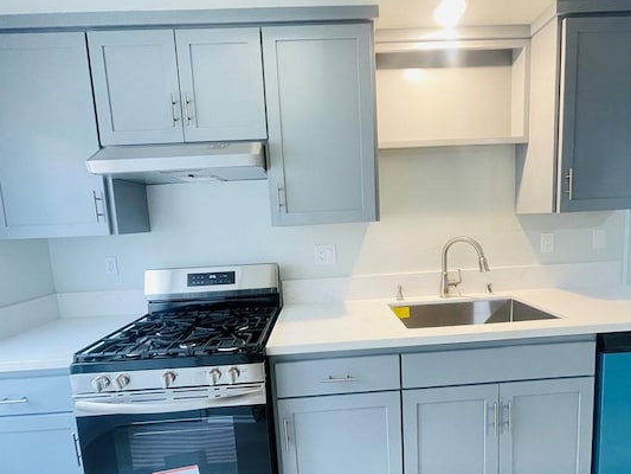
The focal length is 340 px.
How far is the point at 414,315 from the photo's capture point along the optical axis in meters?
1.88

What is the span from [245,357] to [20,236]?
125cm

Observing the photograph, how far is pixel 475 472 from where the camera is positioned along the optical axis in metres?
1.38

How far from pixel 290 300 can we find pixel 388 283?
0.57 m

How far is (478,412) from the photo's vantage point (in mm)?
1356

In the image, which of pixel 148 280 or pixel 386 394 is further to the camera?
pixel 148 280

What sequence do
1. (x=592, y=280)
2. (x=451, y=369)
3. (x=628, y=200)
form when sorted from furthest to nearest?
(x=592, y=280), (x=628, y=200), (x=451, y=369)

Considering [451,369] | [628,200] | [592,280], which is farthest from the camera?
[592,280]

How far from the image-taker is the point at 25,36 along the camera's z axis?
5.17 feet

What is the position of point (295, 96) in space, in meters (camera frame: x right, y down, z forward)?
(-0.09, -0.63, 1.58)

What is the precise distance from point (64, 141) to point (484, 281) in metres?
2.26

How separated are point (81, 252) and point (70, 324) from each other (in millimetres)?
387

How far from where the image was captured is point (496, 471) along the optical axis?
1.38 m

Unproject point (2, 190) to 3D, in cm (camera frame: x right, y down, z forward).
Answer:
(-141, -21, 164)

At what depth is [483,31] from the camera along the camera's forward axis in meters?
1.72

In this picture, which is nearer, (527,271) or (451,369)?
(451,369)

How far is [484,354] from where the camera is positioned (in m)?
1.34

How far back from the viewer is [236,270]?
1.91 meters

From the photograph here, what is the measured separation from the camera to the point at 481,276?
6.40 feet

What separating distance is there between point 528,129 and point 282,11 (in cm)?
134

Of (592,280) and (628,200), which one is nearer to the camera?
(628,200)

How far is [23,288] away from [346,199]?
1692 millimetres

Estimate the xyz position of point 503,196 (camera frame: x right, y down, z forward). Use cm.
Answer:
(109, -23, 193)
